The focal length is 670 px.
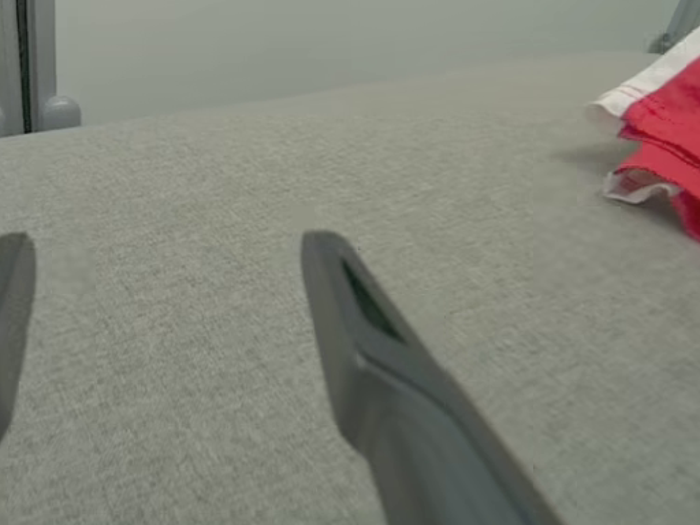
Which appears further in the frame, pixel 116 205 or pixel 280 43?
pixel 280 43

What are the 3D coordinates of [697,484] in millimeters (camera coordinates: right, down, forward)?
(83, 54, 192)

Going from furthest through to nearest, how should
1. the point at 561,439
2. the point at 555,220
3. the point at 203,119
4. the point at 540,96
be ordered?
the point at 540,96 > the point at 203,119 > the point at 555,220 > the point at 561,439

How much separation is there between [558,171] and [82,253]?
21.9 centimetres

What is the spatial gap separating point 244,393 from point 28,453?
0.185 ft

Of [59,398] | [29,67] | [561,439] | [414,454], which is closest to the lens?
[414,454]

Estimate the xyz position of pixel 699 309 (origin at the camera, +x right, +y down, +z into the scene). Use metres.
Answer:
(0.113, 0.015, 0.256)

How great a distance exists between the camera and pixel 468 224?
274 millimetres

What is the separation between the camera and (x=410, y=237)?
260 millimetres

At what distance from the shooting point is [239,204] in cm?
26.0

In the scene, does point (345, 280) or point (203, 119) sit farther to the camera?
point (203, 119)

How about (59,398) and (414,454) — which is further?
(59,398)

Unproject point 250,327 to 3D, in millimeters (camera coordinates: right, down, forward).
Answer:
(-29, 19, 200)

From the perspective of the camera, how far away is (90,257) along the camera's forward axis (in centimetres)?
21.3

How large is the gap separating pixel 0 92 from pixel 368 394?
0.602m

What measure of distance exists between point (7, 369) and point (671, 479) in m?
0.169

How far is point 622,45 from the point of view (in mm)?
1103

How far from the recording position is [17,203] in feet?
0.782

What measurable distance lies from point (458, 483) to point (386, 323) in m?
0.025

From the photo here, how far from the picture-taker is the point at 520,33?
37.28 inches

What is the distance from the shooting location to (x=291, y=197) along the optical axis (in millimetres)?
270

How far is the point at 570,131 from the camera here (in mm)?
383

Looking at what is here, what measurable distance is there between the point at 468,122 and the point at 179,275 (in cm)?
21.7
